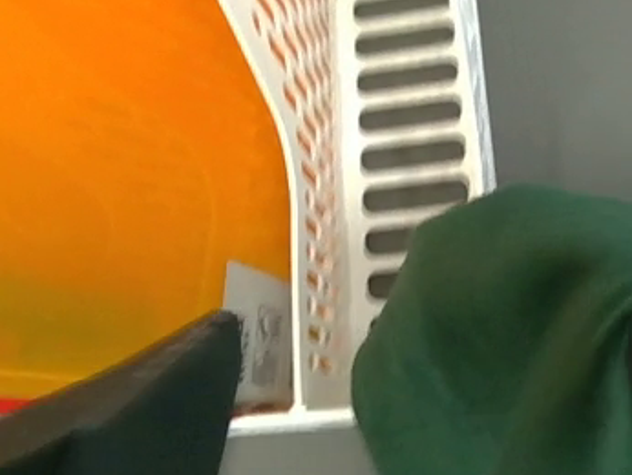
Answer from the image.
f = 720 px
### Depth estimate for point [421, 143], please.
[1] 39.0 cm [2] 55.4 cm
1

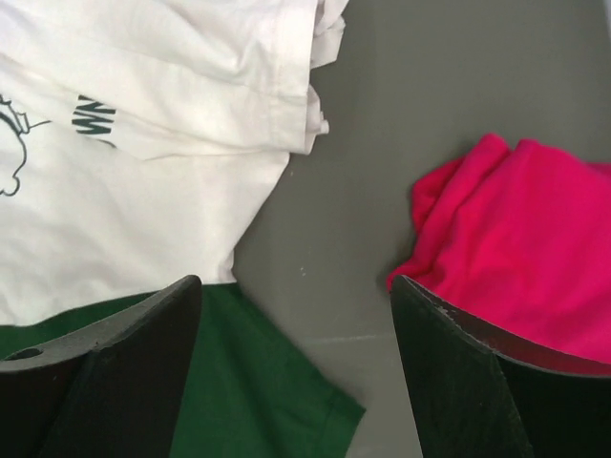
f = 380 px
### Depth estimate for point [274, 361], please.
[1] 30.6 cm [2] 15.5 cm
1

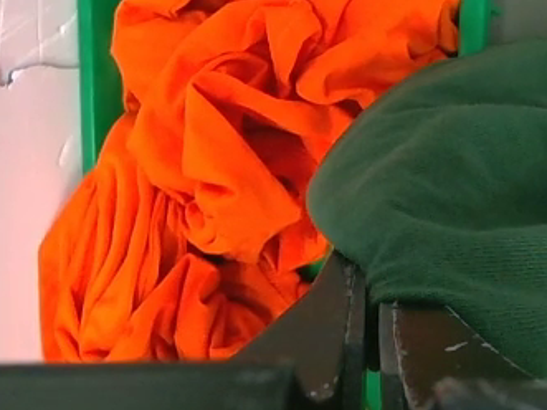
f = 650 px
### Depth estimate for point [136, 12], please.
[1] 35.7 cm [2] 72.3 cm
1

